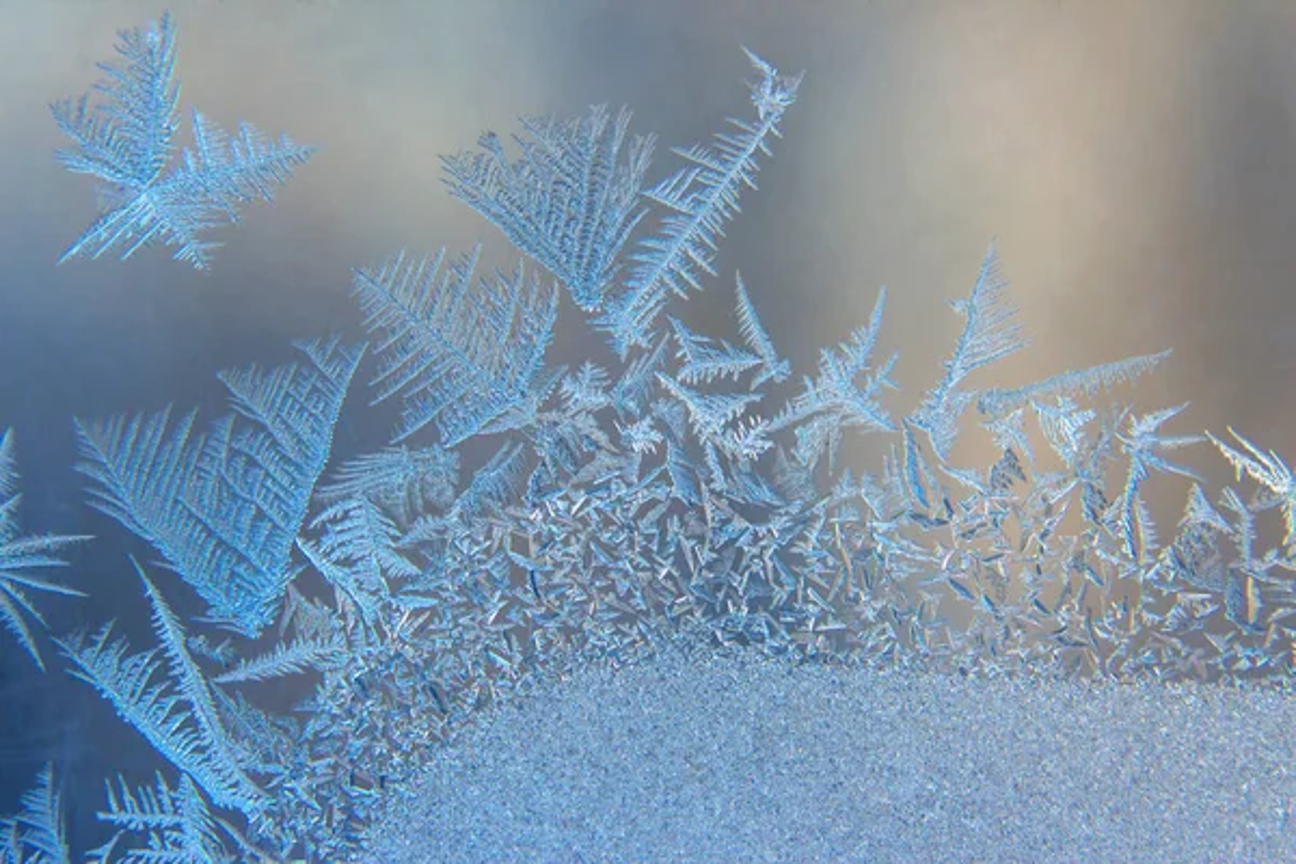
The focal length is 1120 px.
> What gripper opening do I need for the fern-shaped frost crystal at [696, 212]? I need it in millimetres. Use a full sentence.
The width across the fern-shaped frost crystal at [696, 212] works out to 6 millimetres.
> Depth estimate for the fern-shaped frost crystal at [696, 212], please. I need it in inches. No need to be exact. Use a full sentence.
The fern-shaped frost crystal at [696, 212] appears at a camera distance of 3 inches.
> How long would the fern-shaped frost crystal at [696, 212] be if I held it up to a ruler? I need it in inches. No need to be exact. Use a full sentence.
The length of the fern-shaped frost crystal at [696, 212] is about 1 inch.
